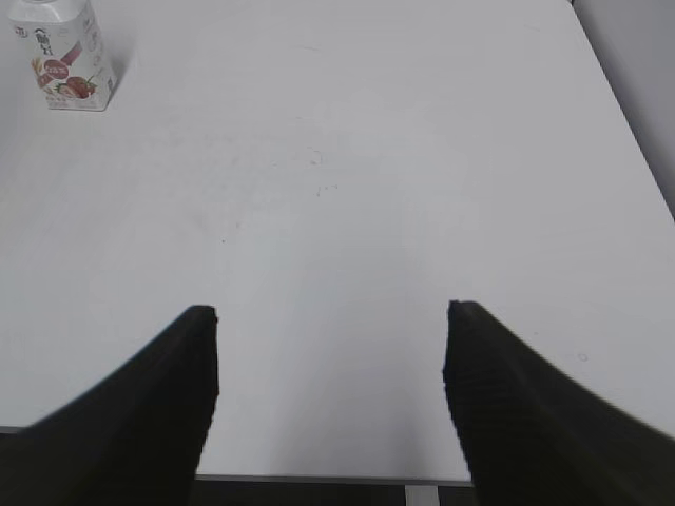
What depth would a depth sensor at the camera report for the bottle? 43.7 cm
Does reaching the bottle mean moving the hand left or right? left
